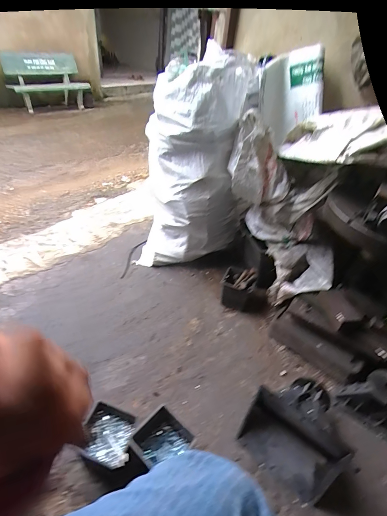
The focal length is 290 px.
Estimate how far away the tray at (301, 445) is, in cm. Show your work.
Endpoints: (247, 410), (333, 481)
Physical size ≈ 28.3 cm
Size in the image = √((333 - 247)² + (481 - 410)²) = 112 px
Distance from the camera = focal length × physical size / size in the image = 290 × 28.3 / 112 = 73.3 cm
